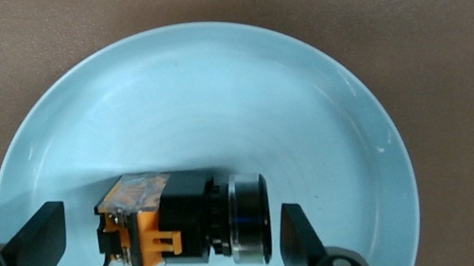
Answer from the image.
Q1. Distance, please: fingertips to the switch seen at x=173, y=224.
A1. ~3.0 centimetres

